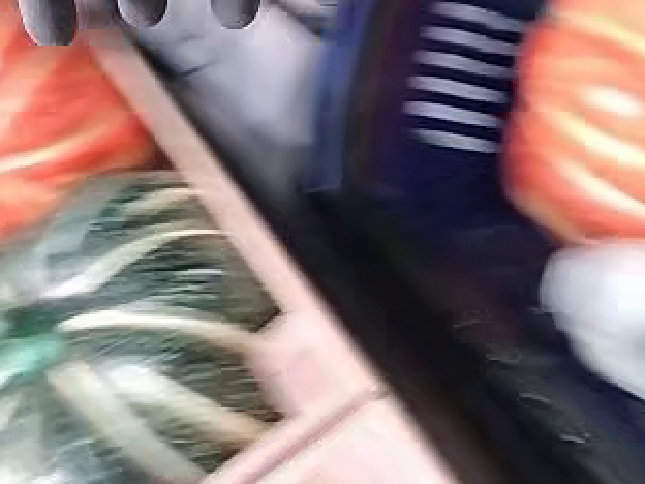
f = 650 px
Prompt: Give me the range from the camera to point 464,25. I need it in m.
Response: 0.419m.

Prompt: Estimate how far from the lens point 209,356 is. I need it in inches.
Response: 12.3in.

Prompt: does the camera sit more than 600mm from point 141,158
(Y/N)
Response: N.

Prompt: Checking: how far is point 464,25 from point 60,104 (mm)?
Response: 258mm.

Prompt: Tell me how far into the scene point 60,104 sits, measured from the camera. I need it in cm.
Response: 39.1cm.

